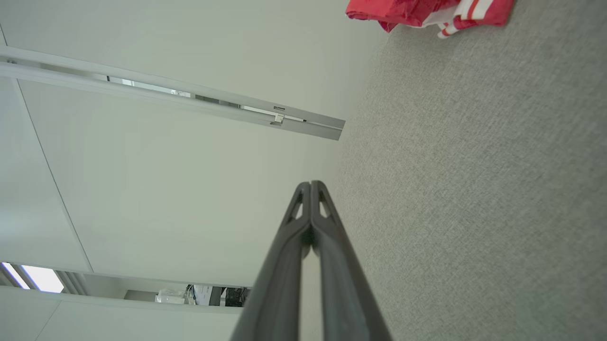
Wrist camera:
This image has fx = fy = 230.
what depth is the spot at (253,144) at
I need it in cm. Leave out the unit.

81.6

Is it the spot at (384,273) or the spot at (219,258) that's closer to the camera?

spot at (384,273)

Camera distance of the spot at (459,280) (cm)? Leave out the unit.

16.3

Which of the spot at (367,143) or the spot at (85,201) is the shorter distance from the camera?

spot at (367,143)

